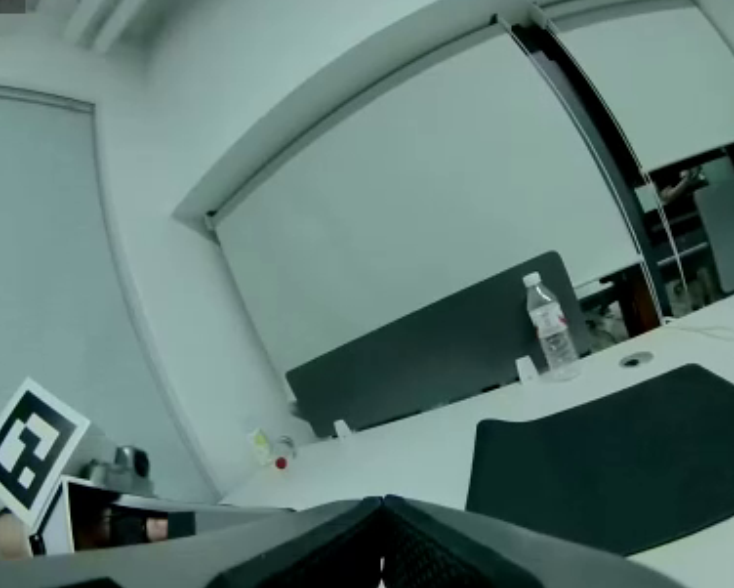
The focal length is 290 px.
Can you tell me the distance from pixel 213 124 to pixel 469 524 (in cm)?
127.9

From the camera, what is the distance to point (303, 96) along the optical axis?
875 mm

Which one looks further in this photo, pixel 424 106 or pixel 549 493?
pixel 424 106

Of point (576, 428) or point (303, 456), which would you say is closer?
point (576, 428)

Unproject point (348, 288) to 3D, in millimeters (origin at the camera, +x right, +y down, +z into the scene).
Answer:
(-60, -20, 960)

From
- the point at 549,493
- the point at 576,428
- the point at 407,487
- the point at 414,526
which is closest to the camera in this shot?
the point at 414,526

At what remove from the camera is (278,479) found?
2.208 feet

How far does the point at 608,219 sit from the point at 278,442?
3.854 feet

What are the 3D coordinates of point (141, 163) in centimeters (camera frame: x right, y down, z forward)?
(-91.4, -56.6, 104.1)

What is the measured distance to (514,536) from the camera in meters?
0.058

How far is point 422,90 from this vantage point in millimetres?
843

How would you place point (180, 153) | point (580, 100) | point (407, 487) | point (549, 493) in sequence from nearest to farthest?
1. point (549, 493)
2. point (407, 487)
3. point (580, 100)
4. point (180, 153)

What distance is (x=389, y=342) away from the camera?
0.722 meters

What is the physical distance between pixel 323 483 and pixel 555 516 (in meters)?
0.481

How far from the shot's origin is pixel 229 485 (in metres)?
0.741

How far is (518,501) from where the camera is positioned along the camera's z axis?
0.265 metres

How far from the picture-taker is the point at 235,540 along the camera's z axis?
2.29 inches

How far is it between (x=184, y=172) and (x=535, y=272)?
1.218m

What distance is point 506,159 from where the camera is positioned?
76.6cm

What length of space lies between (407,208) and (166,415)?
94.0 cm

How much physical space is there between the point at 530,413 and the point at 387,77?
1040 millimetres

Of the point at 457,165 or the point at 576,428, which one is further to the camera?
the point at 457,165

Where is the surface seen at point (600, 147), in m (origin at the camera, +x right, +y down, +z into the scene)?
(0.660, -0.457, 0.697)
